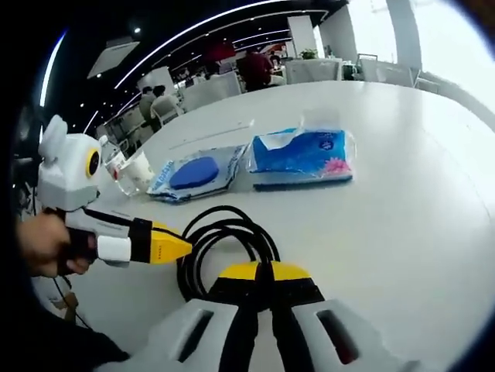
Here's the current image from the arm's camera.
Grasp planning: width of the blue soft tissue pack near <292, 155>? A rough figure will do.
7 cm

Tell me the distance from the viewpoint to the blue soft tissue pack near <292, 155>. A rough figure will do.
21 cm

